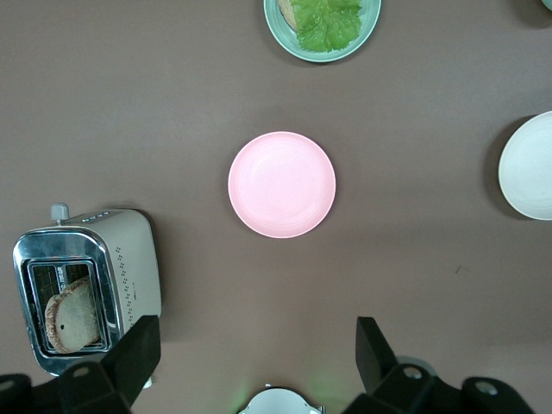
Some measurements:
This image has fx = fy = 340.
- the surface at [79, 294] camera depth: 0.504m
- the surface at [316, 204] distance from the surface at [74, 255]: 0.407m
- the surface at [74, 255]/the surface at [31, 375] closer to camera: the surface at [74, 255]
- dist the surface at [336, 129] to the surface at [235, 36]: 0.248m
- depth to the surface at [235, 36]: 0.597m
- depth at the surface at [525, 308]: 0.667m
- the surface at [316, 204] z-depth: 0.631m
